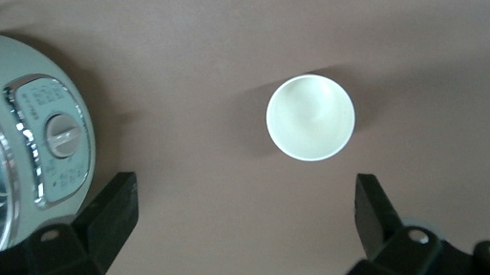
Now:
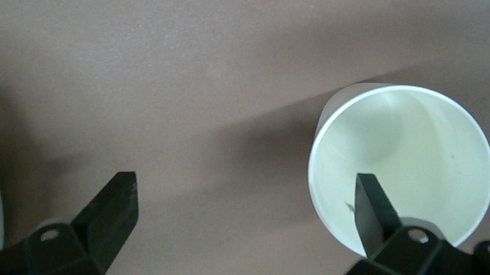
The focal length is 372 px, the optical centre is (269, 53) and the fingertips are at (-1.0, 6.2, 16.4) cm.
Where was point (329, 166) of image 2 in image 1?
[282, 118]
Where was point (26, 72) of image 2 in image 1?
[106, 60]
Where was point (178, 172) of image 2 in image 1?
[198, 123]
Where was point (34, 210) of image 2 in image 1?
[111, 143]
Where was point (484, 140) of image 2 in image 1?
[352, 111]
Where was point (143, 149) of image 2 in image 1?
[177, 109]
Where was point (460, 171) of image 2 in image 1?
[341, 124]
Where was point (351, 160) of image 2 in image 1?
[294, 116]
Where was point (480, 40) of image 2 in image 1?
[377, 50]
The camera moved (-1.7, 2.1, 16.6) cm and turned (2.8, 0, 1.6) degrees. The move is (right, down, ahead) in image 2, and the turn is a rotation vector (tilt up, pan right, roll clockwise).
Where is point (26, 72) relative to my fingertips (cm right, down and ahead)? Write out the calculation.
Same point in image 1: (106, 60)
Lens distortion: small
With the camera's turn undone = (106, 60) rotated by (-2.8, 0, -1.6) degrees = (106, 83)
Disparity in x = 106 - 26 = 80 px
Pixels from centre = 106 - 269 = -163 px
Depth = (focal length * move right - pixels from centre * move ahead) / disparity = (372 * (-1.7) - (-163) * 16.6) / 80 = (-632.4 - (-2705.8)) / 80 = 2073.4 / 80 = 25.9 cm
Right of the camera: about -17.1 cm
Down from the camera: about 1.3 cm
Offset = (right, down, depth) - fingertips = (-17.1, 1.3, 25.9) - (-1.0, 6.2, 16.4) = (-16.1, -4.9, 9.5) cm
Between the fingers? no
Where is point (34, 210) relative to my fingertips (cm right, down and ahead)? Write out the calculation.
Same point in image 1: (111, 143)
Lens distortion: small
With the camera's turn undone = (111, 143) rotated by (-2.8, 0, -1.6) degrees = (112, 167)
Disparity in x = 112 - 34 = 78 px
Pixels from centre = 112 - 269 = -157 px
Depth = (focal length * move right - pixels from centre * move ahead) / disparity = (372 * (-1.7) - (-157) * 16.6) / 78 = (-632.4 - (-2606.2)) / 78 = 1973.8 / 78 = 25.3 cm
Right of the camera: about -16.2 cm
Down from the camera: about 10.9 cm
Offset = (right, down, depth) - fingertips = (-16.2, 10.9, 25.3) - (-1.0, 6.2, 16.4) = (-15.2, 4.7, 8.9) cm
Between the fingers? no
